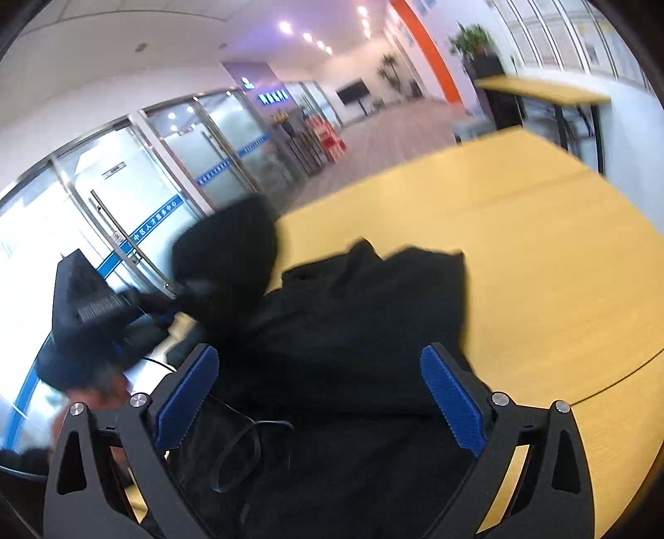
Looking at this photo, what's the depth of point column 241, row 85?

Approximately 349.0 centimeters

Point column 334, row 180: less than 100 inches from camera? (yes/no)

No

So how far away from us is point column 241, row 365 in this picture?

Approximately 45.4 centimeters

